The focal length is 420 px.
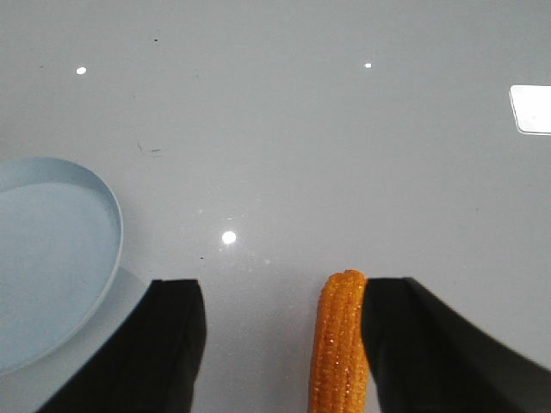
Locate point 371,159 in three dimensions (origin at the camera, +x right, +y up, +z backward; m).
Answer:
(0.109, 0.041, -0.467)

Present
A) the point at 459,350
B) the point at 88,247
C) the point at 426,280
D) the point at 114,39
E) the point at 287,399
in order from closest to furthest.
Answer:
the point at 459,350
the point at 287,399
the point at 426,280
the point at 88,247
the point at 114,39

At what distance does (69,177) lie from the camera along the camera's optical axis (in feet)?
1.58

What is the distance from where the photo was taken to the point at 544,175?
439 mm

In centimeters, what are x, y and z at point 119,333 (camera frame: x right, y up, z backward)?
(-3.3, -2.9, -9.1)

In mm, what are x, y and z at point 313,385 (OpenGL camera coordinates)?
(28, -131, -294)

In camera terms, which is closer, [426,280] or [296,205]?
[426,280]

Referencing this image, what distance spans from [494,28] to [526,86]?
0.12 meters

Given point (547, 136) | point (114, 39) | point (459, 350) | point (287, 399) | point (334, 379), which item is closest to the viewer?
point (459, 350)

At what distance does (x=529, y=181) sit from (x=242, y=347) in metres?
0.33

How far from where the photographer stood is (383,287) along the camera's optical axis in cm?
10.8

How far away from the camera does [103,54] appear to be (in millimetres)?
618

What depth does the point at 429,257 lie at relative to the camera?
39.3 centimetres

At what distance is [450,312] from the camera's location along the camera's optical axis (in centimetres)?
9.3

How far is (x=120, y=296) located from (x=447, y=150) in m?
0.37

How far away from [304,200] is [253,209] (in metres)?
0.05

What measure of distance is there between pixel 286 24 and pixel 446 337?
0.62 m

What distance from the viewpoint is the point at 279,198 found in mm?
444

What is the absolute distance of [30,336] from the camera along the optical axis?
374 millimetres

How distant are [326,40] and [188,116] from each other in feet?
0.76

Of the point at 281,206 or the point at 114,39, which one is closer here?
the point at 281,206

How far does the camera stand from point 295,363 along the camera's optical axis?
0.34 m
